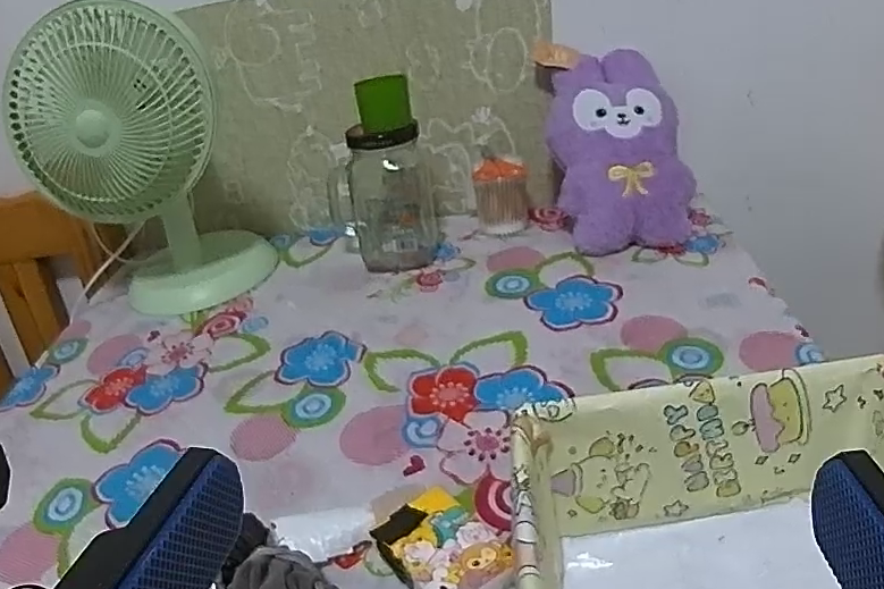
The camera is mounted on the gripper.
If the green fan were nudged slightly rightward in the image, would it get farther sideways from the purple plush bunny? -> no
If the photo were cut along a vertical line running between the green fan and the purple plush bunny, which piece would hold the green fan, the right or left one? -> left
